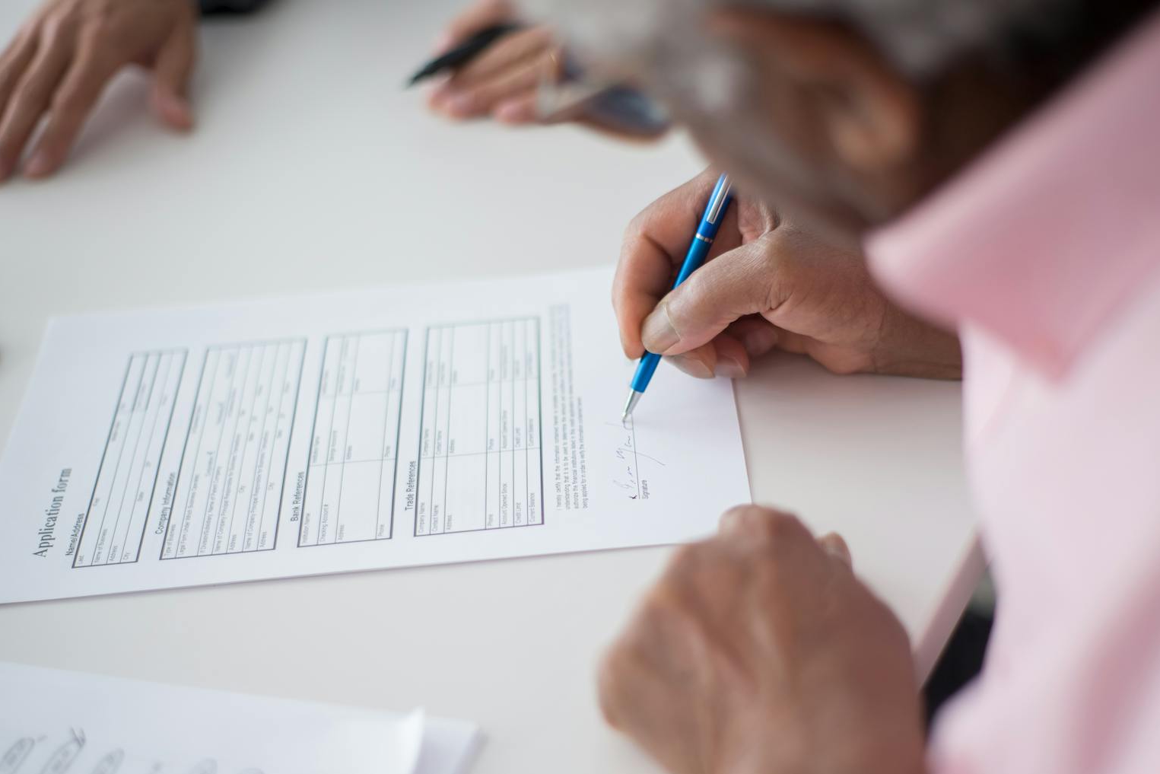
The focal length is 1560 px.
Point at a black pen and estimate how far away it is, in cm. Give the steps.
Position in the image: (463, 52)
Edges: (406, 85), (519, 23)
Size in the image = √((519 - 406)² + (85 - 23)²) = 129 px
True size ≈ 6.3 cm
Depth = focal length · true size / size in the image = 1560 · 6.3 / 129 = 76.2 cm
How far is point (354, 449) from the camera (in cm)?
60.8
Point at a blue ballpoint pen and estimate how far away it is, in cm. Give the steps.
Position in the image: (689, 269)
Edges: (622, 421), (727, 176)
Size in the image = √((727 - 622)² + (421 - 176)²) = 267 px
True size ≈ 10.8 cm
Depth = focal length · true size / size in the image = 1560 · 10.8 / 267 = 63.1 cm
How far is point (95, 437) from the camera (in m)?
0.630
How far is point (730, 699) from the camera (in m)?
0.493
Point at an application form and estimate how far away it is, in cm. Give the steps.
Position in the image: (346, 438)
Edges: (1, 468), (732, 409)
Size in the image = √((732 - 1)² + (468 - 409)²) = 733 px
True size ≈ 28.8 cm
Depth = focal length · true size / size in the image = 1560 · 28.8 / 733 = 61.3 cm
